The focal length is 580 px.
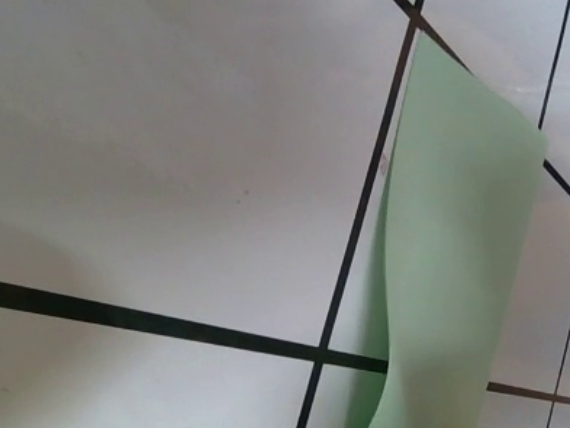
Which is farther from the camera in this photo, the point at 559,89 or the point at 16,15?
the point at 559,89

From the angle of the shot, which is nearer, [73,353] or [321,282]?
[73,353]

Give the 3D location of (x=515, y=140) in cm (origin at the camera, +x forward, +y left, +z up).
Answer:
(22.1, -9.1, 2.9)

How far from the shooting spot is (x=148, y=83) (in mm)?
111

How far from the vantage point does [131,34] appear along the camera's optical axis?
0.11 metres

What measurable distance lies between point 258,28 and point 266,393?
3.34 inches

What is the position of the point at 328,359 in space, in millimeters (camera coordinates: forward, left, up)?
(155, -12, -40)

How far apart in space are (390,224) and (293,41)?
0.201 ft

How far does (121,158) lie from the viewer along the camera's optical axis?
10.9 cm

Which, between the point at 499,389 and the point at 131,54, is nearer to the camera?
the point at 131,54

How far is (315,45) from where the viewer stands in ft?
0.46

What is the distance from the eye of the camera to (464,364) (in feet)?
0.69

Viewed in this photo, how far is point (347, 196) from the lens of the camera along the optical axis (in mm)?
154

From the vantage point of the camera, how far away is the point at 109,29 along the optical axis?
4.15 inches

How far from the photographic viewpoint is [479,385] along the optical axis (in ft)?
0.72

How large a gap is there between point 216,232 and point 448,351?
11.5 cm

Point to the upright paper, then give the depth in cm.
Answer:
[459,240], 19.7 cm
